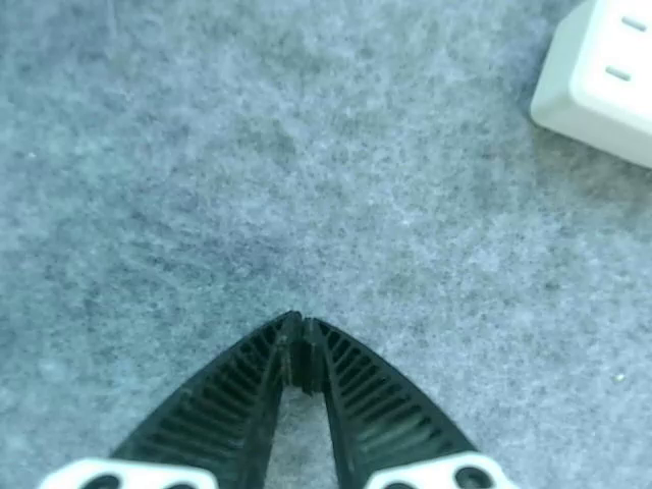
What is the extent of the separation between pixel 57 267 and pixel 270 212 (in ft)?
0.208

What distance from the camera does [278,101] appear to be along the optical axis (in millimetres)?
138

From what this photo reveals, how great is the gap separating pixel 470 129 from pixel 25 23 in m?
0.132

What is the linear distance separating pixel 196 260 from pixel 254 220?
21mm

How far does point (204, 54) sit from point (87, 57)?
0.112 feet

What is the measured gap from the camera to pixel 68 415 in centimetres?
13.3

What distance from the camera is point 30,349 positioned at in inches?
5.24

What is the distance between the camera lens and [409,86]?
0.137 m

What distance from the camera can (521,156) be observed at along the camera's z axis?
13.7cm

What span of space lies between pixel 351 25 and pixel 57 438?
14.7cm

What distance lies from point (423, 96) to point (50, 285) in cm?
12.3

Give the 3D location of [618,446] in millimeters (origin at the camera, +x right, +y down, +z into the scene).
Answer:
(84, 60, 137)

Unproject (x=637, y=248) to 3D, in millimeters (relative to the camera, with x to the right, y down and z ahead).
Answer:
(89, 1, 138)

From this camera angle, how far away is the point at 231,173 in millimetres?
137

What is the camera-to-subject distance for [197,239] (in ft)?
0.447

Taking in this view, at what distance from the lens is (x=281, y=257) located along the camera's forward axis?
5.43 inches

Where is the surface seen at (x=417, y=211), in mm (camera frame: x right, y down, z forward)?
(24, -11, 141)

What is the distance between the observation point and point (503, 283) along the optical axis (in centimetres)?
14.1
